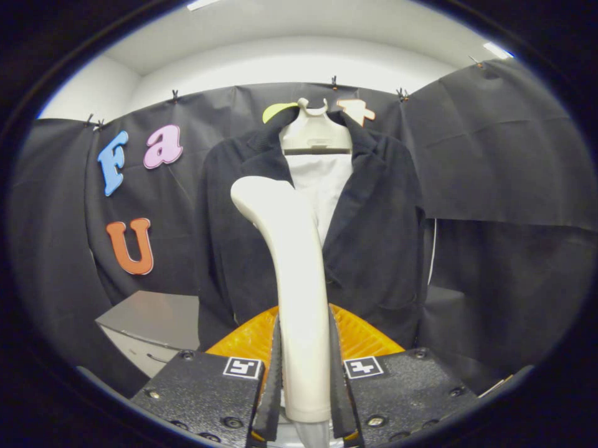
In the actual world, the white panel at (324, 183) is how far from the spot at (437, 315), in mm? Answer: ~964 mm
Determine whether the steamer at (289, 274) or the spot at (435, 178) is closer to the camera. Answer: the steamer at (289, 274)
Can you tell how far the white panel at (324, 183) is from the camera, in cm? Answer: ~32.3 cm
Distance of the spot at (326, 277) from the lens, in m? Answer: ~0.303 m
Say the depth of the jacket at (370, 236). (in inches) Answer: ~12.6 in
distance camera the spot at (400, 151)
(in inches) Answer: ~13.9 in
